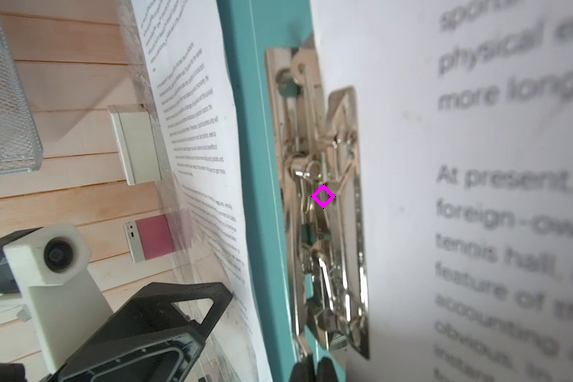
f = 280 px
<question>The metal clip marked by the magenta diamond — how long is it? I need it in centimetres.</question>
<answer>~8 centimeters</answer>
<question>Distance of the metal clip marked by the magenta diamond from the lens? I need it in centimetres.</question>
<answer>~7 centimeters</answer>
